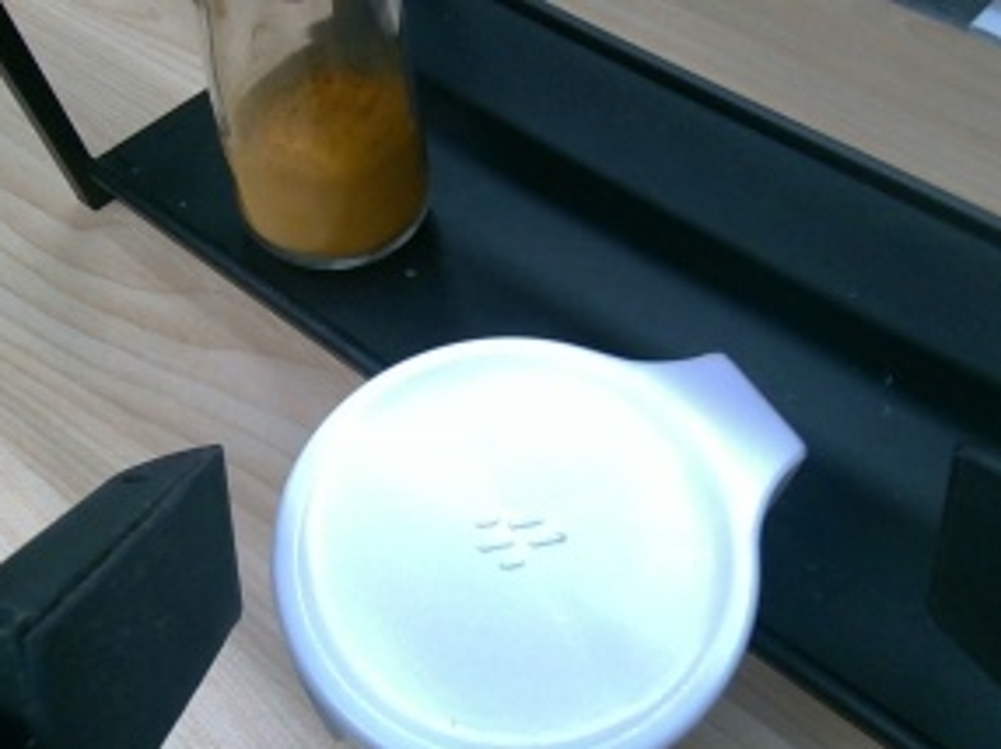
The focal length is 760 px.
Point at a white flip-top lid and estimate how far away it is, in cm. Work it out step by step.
Pixel: (530, 488)
Endpoints: (279, 544), (757, 590)
Span in the image = sqrt((757 - 279)**2 + (590 - 544)**2) = 480 px
True span ~ 5.7 cm
Depth = focal length * true span / span in the image = 760 * 5.7 / 480 = 9.0 cm
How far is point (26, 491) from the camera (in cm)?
23.4
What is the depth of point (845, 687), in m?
0.195
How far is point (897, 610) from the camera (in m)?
0.209
